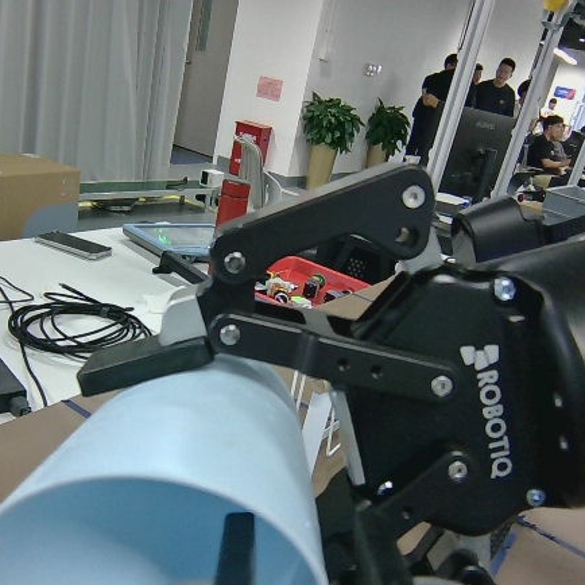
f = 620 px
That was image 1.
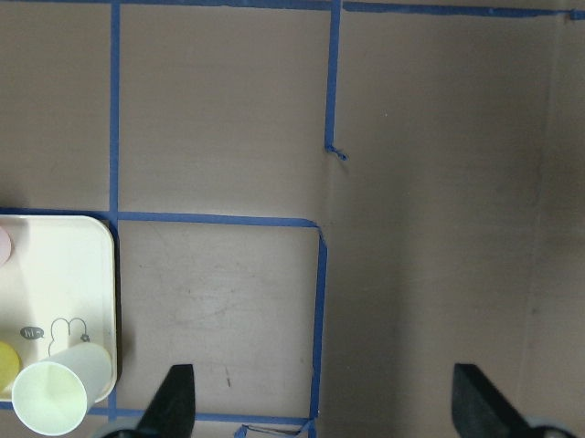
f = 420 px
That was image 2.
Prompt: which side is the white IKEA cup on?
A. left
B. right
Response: A. left

